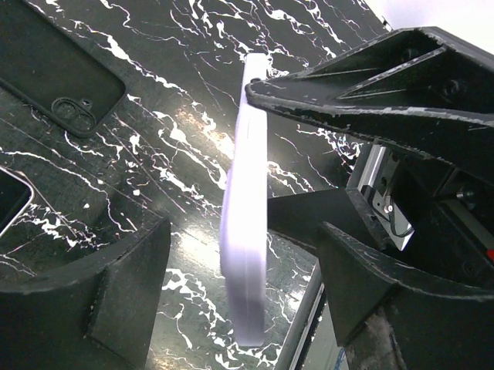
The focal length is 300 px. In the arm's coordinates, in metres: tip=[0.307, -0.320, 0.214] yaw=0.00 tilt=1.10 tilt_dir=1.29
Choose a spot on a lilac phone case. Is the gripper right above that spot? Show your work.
Lilac phone case: pixel (246, 200)
Going straight down, the gripper lands at: (154, 231)
Offset right in the picture: about -0.029 m, after correcting for the viewing angle (in raw pixels, the point is right of the landing spot)
Offset up in the picture: about 0.005 m
Picture right, in the arm's axes = (cos(yaw), sin(yaw)) = (cos(0.00), sin(0.00)) = (1.000, 0.000)
Picture up, in the arm's axes = (-sin(yaw), cos(yaw)) = (0.000, 1.000)
Move = offset right * picture right + offset up * picture up = -0.029 * (1.000, 0.000) + 0.005 * (0.000, 1.000) = (-0.029, 0.005) m
Goal = tip + move = (0.307, -0.320) + (-0.029, 0.005) = (0.278, -0.315) m
Length of the move = sqrt((-0.029)^2 + 0.005^2) = 0.029 m
Lined up (within 0.02 m)? 0.029 >= 0.02, so no
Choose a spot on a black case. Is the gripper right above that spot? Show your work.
Black case: pixel (54, 73)
Going straight down, the gripper lands at: (154, 231)
Offset right in the picture: about -0.107 m
Offset up in the picture: about 0.147 m
Picture right, in the arm's axes = (cos(yaw), sin(yaw)) = (cos(0.00), sin(0.00)) = (1.000, 0.000)
Picture up, in the arm's axes = (-sin(yaw), cos(yaw)) = (0.000, 1.000)
Move = offset right * picture right + offset up * picture up = -0.107 * (1.000, 0.000) + 0.147 * (0.000, 1.000) = (-0.107, 0.147) m
Goal = tip + move = (0.307, -0.320) + (-0.107, 0.147) = (0.200, -0.173) m
Length of the move = sqrt((-0.107)^2 + 0.147^2) = 0.182 m
Lined up (within 0.02 m)? 0.182 >= 0.02, so no
